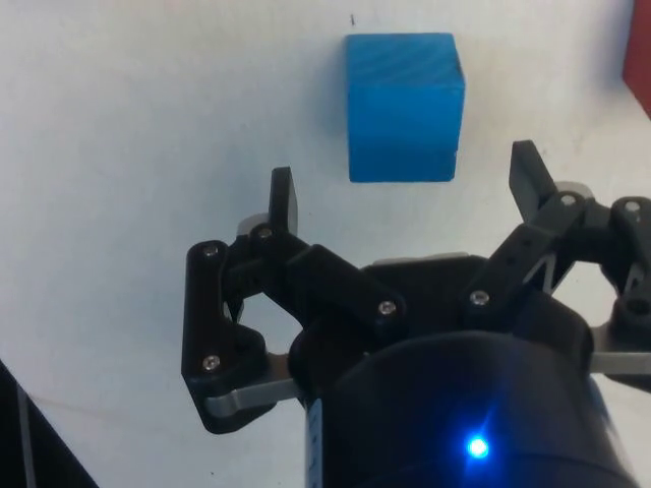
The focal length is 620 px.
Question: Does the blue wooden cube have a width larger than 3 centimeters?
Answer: yes

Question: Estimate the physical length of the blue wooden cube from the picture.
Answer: around 6.8 centimeters

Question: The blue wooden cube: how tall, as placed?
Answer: around 5.1 centimeters

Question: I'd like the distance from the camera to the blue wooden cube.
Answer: around 25.6 centimeters

